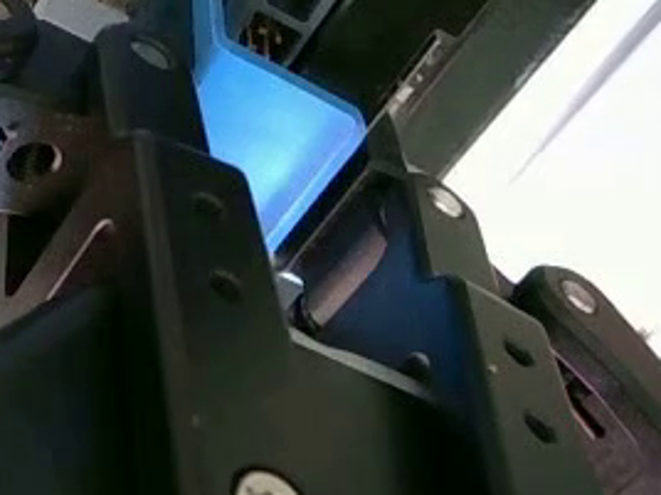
* **lens-to-pixel (213,99) distance:** 13 cm
* **lens-to-pixel (233,402) distance:** 7 cm
* **lens-to-pixel (146,277) distance:** 8 cm
